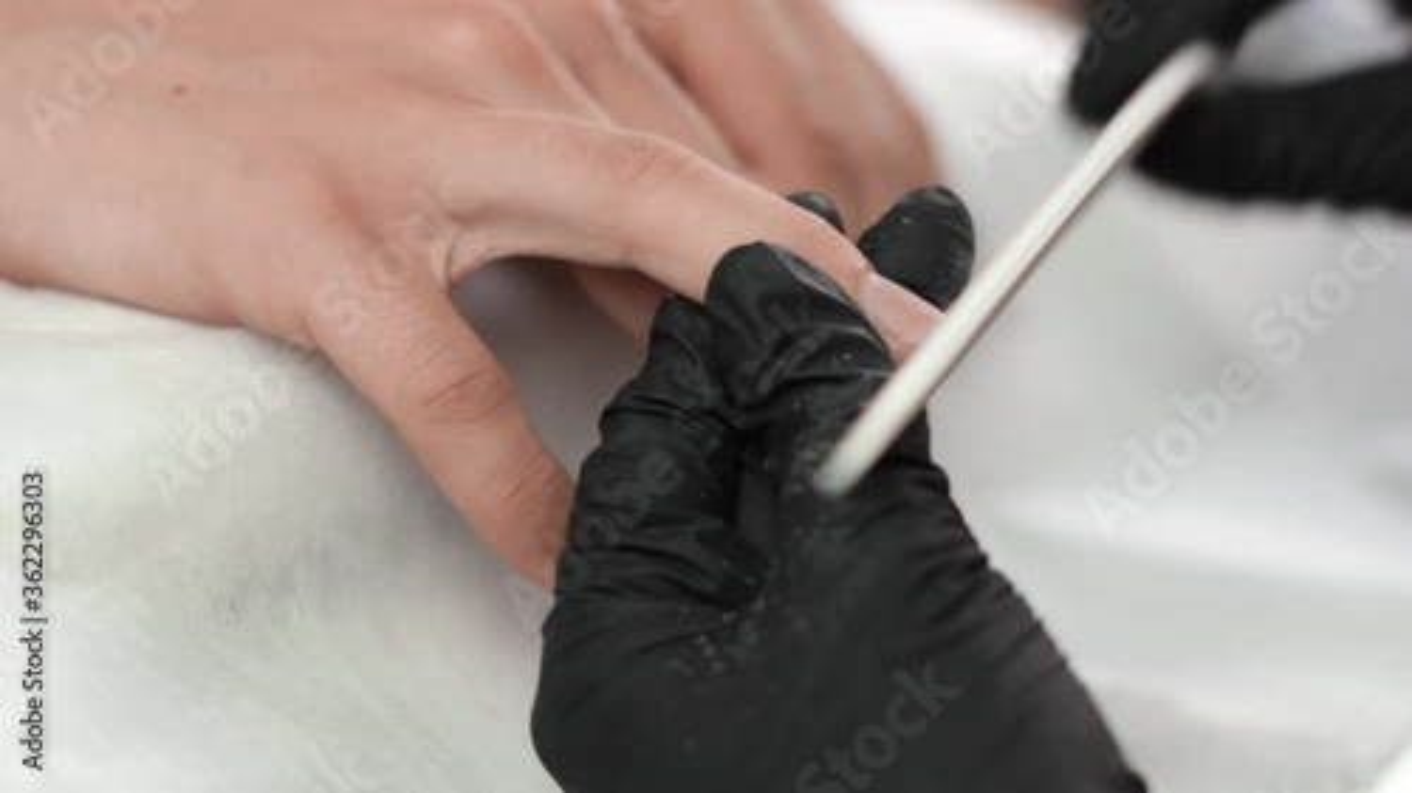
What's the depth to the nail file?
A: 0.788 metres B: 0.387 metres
B
